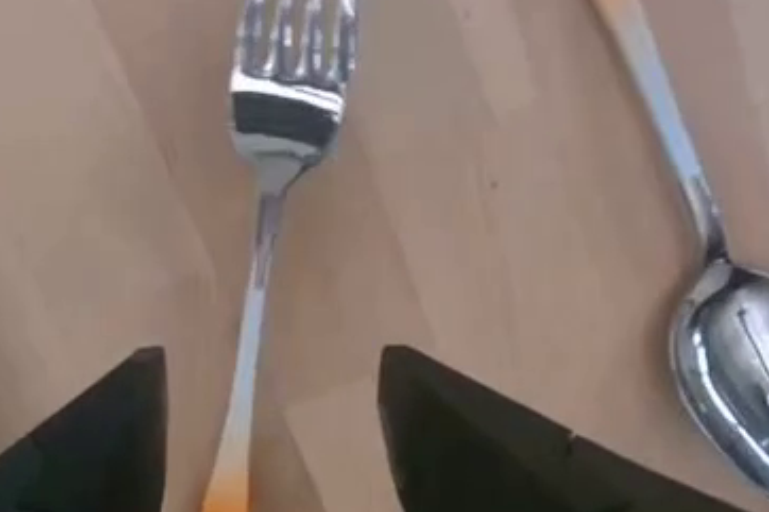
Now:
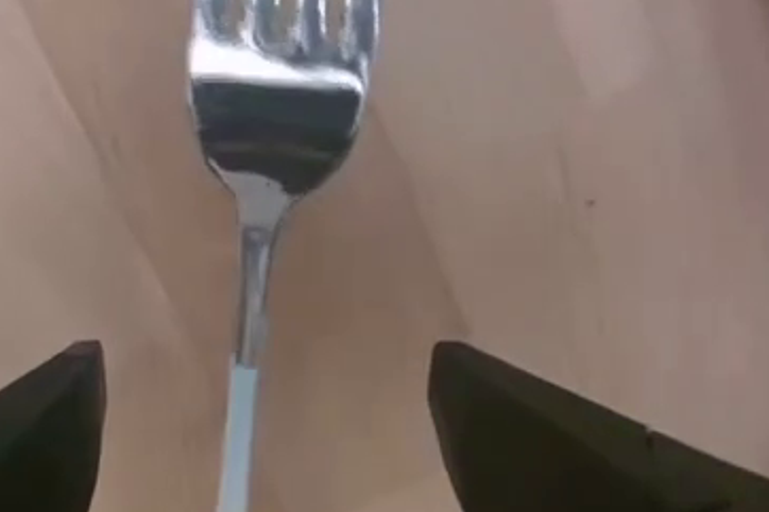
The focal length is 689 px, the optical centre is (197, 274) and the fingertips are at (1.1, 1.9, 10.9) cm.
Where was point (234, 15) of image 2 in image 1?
[262, 51]
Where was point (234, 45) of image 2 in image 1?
[261, 73]
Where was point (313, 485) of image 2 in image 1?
[299, 369]
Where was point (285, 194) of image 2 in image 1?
[288, 172]
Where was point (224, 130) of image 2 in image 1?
[249, 126]
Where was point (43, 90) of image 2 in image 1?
[106, 74]
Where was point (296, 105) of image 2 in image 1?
[299, 113]
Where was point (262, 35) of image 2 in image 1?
[279, 66]
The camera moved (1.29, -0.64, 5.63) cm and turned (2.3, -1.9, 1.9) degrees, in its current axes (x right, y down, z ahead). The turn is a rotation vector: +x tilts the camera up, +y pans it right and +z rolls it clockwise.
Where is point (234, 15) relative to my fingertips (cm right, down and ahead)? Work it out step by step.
In image 1: (262, 51)
Lens distortion: small
Corrected for the turn = (262, 51) rotated by (-2.3, 1.9, -1.9) degrees = (277, 78)
Parallax in y = 78 - 15 = 63 px
Pixels from centre = 78 - 274 = -196 px
Depth = (focal length * move down - pixels from centre * move ahead) / parallax = (689 * (-0.64) - (-196) * 5.63) / 63 = (-440.96 - (-1103.48)) / 63 = 662.52 / 63 = 10.5 cm
Right of the camera = (x - centre x) * depth / focal length = (234 - 197) * 10.5 / 689 = 0.6 cm
Down from the camera = (y - centre y) * depth / focal length = (15 - 274) * 10.5 / 689 = -3.9 cm
From the fingertips = (right, down, depth) - fingertips = (0.6, -3.9, 10.5) - (1.1, 1.9, 10.9) = (-0.5, -5.8, -0.4) cm
Between the fingers? no
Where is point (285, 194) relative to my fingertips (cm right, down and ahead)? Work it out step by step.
In image 1: (288, 172)
Lens distortion: small
Corrected for the turn = (288, 172) rotated by (-2.3, 1.9, -1.9) degrees = (308, 196)
Parallax in x = 308 - 285 = 23 px
Pixels from centre = 308 - 197 = 111 px
Depth = (focal length * move right - pixels from centre * move ahead) / parallax = (689 * 1.29 - 111 * 5.63) / 23 = (888.81 - 624.93) / 23 = 263.88 / 23 = 11.5 cm
Right of the camera = (x - centre x) * depth / focal length = (285 - 197) * 11.5 / 689 = 1.5 cm
Down from the camera = (y - centre y) * depth / focal length = (194 - 274) * 11.5 / 689 = -1.3 cm
From the fingertips = (right, down, depth) - fingertips = (1.5, -1.3, 11.5) - (1.1, 1.9, 10.9) = (0.4, -3.2, 0.6) cm
Between the fingers? no
